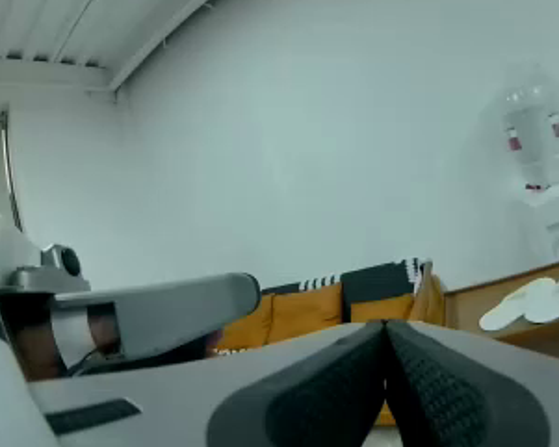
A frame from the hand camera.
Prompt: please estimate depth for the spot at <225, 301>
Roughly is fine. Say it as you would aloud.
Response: sixteen centimetres

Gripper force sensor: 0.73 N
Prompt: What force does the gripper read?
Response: 0.73 N

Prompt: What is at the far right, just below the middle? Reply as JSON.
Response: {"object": "white slippers"}

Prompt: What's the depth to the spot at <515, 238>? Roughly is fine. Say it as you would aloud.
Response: one hundred seven centimetres

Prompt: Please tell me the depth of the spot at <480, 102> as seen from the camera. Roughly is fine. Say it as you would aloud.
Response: one hundred two centimetres

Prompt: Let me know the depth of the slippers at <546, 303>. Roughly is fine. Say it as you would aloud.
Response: fifty-three centimetres

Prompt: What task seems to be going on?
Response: The task isn't clear, as the gripper isn't visibly holding or handling anything.

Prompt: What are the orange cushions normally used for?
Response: They are normally used for sitting on or leaning against comfortably.

